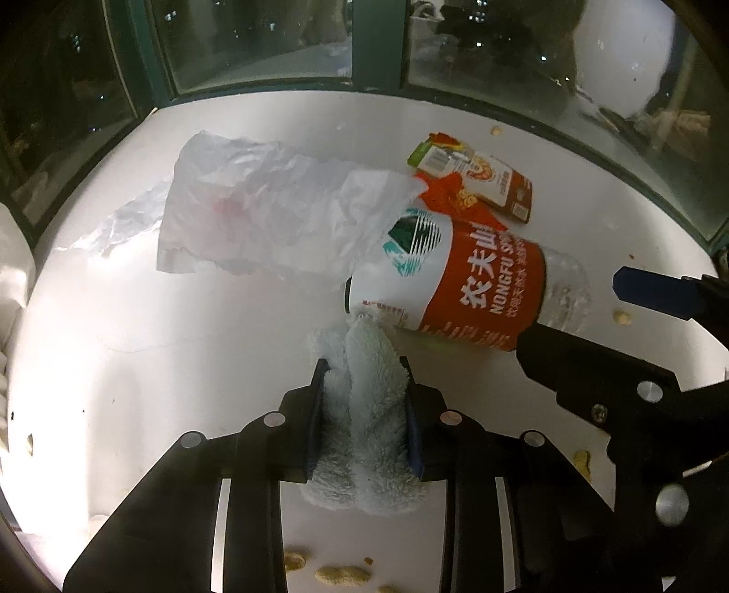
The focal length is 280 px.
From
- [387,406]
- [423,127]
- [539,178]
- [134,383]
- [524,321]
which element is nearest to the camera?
[387,406]

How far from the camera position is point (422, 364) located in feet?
0.487

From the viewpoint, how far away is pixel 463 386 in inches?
5.61

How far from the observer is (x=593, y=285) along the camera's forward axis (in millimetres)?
177

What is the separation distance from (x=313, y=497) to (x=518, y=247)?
0.446 feet

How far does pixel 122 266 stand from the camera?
0.181 meters

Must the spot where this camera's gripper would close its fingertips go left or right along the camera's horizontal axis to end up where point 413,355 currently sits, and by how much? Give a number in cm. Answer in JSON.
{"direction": "right", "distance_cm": 2.9}

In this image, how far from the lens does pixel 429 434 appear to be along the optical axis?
7.2 cm

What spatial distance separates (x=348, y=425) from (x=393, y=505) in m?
0.032

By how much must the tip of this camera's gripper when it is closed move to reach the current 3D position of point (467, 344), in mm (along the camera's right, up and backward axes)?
(61, 7, -23)

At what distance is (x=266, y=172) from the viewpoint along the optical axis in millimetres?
132

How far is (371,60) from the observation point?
0.933ft

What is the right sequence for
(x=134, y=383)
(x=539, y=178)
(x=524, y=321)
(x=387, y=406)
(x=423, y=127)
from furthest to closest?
(x=423, y=127)
(x=539, y=178)
(x=134, y=383)
(x=524, y=321)
(x=387, y=406)

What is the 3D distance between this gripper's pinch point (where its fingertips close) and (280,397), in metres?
0.048

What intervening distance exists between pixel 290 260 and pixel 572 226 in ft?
0.850

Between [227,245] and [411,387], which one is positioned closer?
[411,387]

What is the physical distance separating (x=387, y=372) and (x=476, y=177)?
0.651 ft

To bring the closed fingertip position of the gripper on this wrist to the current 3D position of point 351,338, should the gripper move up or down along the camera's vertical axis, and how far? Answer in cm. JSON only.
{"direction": "up", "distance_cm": 1.9}

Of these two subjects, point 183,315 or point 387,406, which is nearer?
point 387,406

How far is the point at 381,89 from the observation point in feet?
1.057

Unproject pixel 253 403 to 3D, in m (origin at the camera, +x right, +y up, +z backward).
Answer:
(-0.059, -0.058, -0.136)

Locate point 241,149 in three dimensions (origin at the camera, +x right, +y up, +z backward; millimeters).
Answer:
(-80, 97, -155)

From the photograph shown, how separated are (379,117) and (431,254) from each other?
26.5 centimetres

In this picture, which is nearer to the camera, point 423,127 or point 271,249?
point 271,249

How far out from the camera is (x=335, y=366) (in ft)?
0.332

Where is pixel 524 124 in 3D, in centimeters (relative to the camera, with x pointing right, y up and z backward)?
(23.4, 24.9, -29.8)

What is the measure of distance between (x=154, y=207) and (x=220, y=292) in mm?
142
